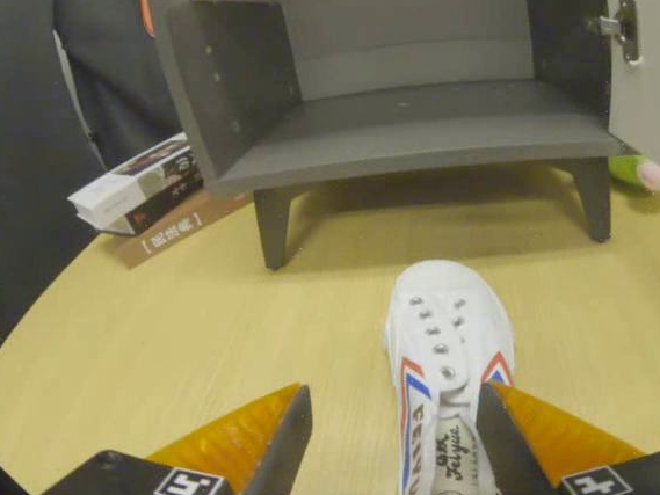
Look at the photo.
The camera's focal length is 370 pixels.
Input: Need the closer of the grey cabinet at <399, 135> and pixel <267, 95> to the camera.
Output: grey cabinet at <399, 135>
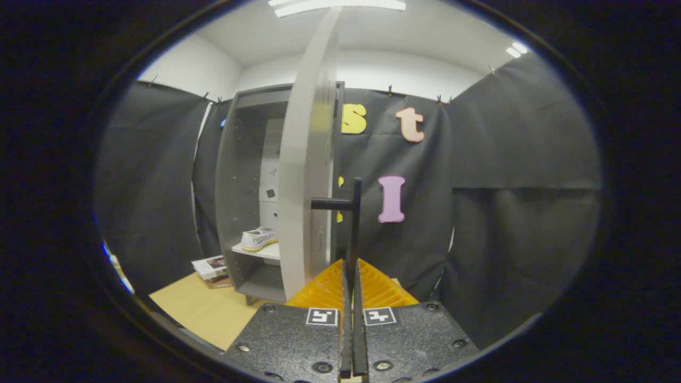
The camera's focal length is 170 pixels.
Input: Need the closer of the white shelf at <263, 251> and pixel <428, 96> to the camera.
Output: white shelf at <263, 251>
